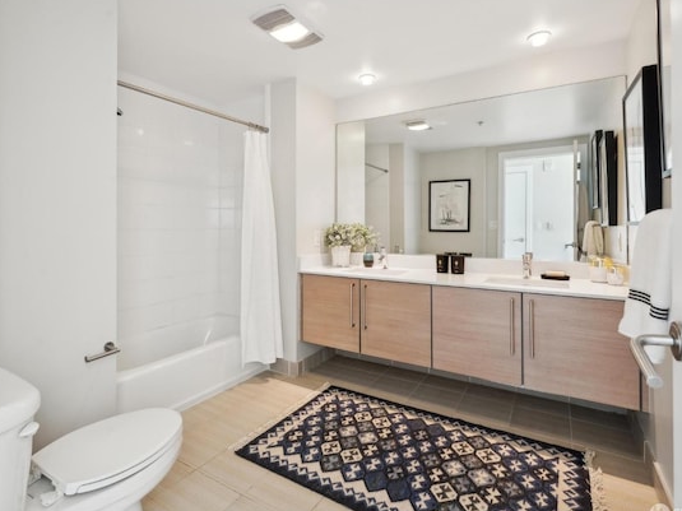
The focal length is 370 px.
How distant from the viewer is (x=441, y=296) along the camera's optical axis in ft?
7.79

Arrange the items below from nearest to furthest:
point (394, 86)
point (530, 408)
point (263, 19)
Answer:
1. point (263, 19)
2. point (530, 408)
3. point (394, 86)

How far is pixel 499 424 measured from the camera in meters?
2.26

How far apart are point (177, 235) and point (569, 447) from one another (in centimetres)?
300

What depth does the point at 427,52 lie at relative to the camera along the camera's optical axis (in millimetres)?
2405

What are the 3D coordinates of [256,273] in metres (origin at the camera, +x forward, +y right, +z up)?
(2.77, -0.63, -0.13)

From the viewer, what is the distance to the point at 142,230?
2777 mm

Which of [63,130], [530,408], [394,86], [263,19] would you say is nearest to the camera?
[63,130]

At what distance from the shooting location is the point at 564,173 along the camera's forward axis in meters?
2.56

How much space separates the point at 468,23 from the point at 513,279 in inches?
62.2

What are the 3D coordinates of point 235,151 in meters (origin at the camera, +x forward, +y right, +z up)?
(3.35, -0.96, 0.95)

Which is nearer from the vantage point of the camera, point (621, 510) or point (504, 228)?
point (621, 510)

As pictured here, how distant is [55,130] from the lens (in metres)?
1.48

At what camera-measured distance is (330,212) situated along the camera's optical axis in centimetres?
323

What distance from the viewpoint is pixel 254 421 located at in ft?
7.35

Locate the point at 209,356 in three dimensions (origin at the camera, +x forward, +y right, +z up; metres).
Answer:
(2.57, -0.92, -0.70)

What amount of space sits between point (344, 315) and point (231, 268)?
128cm

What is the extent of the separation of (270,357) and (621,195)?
2465 mm

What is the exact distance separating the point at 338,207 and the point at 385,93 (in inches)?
39.1

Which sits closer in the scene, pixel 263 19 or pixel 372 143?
pixel 263 19

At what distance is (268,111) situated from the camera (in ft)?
9.57

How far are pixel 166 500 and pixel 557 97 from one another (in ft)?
10.3

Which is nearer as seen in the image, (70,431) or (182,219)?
(70,431)
